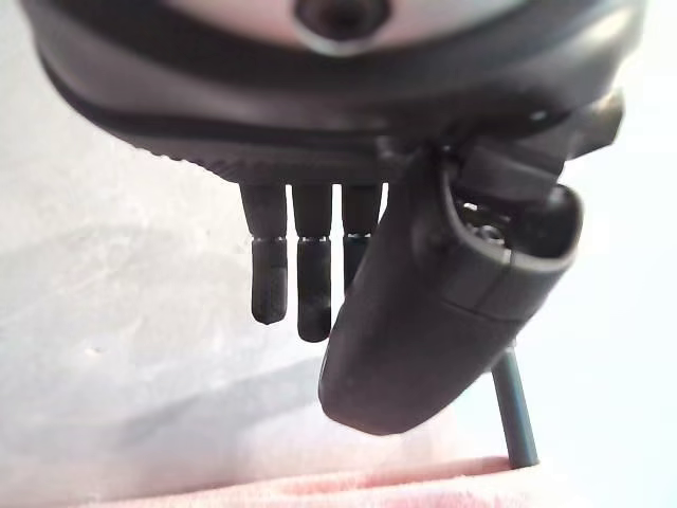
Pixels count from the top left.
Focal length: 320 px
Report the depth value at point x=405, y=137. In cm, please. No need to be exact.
5 centimetres

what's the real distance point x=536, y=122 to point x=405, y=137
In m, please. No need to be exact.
0.02 metres

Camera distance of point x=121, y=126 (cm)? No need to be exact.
6 centimetres

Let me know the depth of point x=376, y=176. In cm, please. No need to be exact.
6 centimetres

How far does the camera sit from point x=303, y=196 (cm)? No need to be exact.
13 centimetres

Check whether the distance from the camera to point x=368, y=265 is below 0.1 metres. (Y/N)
Y

